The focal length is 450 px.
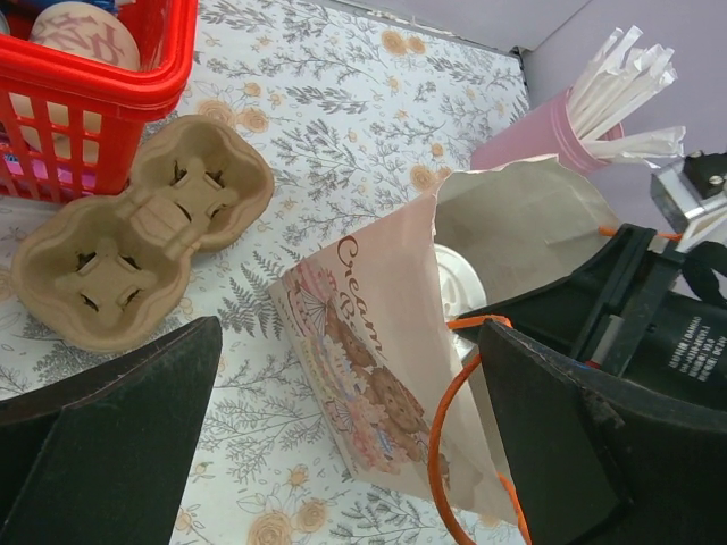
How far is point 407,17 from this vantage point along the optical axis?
25.28 inches

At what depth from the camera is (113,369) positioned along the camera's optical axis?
97 millimetres

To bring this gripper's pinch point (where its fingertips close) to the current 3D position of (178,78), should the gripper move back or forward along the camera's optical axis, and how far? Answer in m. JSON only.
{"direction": "forward", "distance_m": 0.049}

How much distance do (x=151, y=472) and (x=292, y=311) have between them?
1.008 feet

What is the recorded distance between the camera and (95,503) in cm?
7.9

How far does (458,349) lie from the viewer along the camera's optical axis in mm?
292

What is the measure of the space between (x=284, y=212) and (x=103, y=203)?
7.20 inches

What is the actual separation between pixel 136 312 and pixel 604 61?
52.4cm

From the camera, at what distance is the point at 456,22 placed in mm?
674

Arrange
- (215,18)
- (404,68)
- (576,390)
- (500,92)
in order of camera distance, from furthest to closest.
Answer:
(500,92) > (404,68) > (215,18) > (576,390)

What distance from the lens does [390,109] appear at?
22.80 inches

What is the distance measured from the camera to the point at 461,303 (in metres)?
0.300

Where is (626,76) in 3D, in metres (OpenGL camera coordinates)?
(0.305, 0.225, -0.494)

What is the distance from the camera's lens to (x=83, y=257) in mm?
349

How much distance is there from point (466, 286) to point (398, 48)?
451mm

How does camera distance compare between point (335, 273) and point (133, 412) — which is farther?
point (335, 273)

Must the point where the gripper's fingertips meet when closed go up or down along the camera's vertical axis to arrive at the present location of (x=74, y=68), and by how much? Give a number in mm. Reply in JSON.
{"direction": "up", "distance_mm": 102}

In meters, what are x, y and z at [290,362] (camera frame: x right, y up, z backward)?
(-0.064, -0.085, -0.440)

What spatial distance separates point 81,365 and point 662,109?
73.3 cm

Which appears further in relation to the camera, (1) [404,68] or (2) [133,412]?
(1) [404,68]

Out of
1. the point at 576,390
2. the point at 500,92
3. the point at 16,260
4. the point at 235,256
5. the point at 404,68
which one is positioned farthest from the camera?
the point at 500,92

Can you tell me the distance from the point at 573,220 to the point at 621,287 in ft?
0.202

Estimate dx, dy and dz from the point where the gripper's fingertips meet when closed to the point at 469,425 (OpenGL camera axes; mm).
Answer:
(55, -52, -59)

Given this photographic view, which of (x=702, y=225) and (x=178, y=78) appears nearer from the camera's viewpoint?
(x=178, y=78)

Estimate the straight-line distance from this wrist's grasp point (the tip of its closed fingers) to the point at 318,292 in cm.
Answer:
19.1

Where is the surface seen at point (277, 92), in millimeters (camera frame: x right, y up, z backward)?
(-88, 210, -507)

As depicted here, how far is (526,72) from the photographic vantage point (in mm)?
751
